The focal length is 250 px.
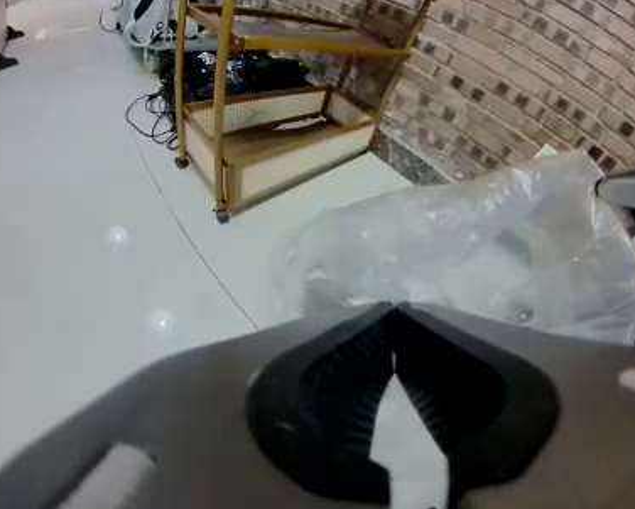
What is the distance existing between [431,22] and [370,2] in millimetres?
248

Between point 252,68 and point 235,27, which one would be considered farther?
point 252,68

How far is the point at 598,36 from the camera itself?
242 millimetres

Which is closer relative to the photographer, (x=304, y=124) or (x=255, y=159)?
(x=255, y=159)

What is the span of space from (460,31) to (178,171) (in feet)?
3.28

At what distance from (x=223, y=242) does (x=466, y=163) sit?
826 millimetres

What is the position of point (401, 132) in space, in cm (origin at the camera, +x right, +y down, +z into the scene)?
(31.9, -47.5, 88.6)

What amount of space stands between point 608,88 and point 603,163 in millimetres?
238

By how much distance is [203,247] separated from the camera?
0.63 m

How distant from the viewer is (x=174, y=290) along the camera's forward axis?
56.7 centimetres

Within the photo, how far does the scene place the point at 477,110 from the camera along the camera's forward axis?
2.085ft

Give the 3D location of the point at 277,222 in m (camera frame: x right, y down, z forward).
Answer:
(-0.111, -0.086, 0.724)

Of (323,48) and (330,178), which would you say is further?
(330,178)

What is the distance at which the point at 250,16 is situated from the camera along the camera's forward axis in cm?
50.4

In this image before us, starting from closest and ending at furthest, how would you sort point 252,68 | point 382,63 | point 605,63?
point 605,63
point 382,63
point 252,68

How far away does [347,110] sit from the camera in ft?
3.07

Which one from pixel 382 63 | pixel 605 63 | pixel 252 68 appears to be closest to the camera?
pixel 605 63

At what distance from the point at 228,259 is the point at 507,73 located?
0.96 m

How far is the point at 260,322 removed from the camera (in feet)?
1.88

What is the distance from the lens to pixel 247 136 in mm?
842

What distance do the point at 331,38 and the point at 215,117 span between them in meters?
0.35

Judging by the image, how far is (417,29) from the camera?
570 millimetres

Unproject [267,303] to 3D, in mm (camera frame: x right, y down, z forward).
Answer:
(-110, 109, 598)
